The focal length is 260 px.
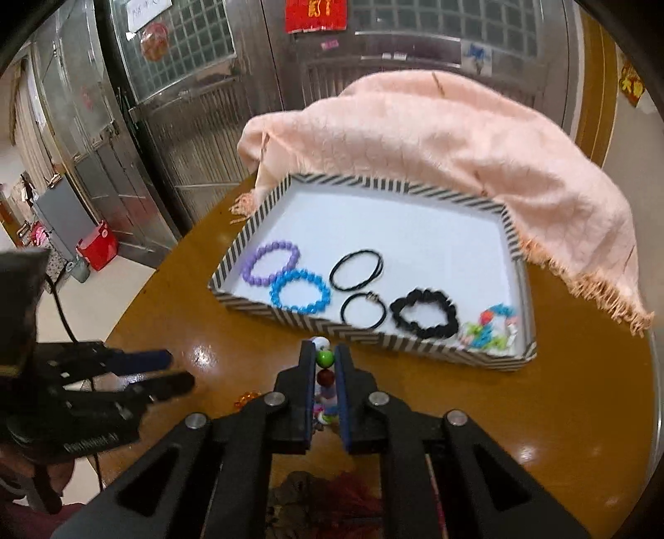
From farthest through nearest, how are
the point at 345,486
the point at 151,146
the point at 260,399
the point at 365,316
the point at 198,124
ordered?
1. the point at 151,146
2. the point at 198,124
3. the point at 365,316
4. the point at 345,486
5. the point at 260,399

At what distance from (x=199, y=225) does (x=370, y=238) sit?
11.56 inches

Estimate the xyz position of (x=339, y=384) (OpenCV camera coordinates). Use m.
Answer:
(0.007, 0.040, 0.093)

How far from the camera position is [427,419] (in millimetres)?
69

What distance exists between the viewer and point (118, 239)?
192.5 cm

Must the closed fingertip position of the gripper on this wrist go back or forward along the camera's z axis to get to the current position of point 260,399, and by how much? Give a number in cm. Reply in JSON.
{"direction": "back", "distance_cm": 5.2}

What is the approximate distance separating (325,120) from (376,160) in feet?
0.335

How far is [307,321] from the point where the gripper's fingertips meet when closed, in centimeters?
9.8

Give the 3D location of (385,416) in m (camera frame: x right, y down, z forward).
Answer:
(0.020, 0.042, 0.069)

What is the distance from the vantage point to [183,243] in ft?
1.240

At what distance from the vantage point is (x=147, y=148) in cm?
91.0

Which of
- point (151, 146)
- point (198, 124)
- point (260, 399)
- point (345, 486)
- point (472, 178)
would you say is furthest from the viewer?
point (151, 146)

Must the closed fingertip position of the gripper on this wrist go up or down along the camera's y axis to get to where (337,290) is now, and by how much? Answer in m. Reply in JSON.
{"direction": "up", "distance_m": 0.029}

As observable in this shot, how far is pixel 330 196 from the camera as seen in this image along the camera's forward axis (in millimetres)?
374

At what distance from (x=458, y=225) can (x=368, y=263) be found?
0.146 meters

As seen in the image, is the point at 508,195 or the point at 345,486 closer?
the point at 345,486

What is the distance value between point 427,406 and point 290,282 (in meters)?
0.193

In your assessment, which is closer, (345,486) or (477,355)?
(345,486)

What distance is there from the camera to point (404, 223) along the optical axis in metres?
0.320

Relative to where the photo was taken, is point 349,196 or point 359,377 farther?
point 349,196

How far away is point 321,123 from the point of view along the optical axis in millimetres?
340

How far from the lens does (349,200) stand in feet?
1.189

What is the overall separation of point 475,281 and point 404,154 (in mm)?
203

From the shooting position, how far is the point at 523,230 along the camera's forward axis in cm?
28.7

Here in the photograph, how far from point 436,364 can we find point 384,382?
0.051 meters

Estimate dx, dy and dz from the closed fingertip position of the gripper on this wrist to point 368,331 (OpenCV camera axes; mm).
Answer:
(38, 3, 74)

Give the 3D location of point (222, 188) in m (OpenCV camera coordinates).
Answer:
(-0.436, -0.416, 1.009)
